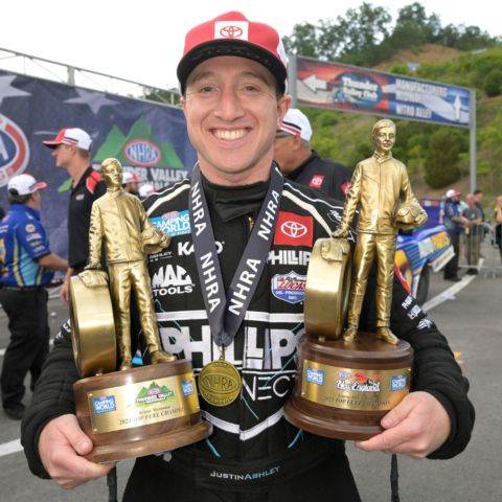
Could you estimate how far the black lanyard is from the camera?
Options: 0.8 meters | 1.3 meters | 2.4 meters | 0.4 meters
1.3 meters
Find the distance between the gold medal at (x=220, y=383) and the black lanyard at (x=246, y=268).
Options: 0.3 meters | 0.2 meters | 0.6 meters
0.2 meters
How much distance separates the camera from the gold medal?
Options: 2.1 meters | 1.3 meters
1.3 meters
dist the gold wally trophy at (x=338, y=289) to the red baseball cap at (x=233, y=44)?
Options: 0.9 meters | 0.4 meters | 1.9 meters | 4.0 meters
0.4 meters
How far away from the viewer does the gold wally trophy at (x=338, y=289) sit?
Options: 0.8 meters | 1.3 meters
1.3 meters
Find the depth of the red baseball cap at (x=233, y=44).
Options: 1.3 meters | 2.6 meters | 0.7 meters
1.3 meters
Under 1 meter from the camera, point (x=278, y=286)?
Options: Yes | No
No
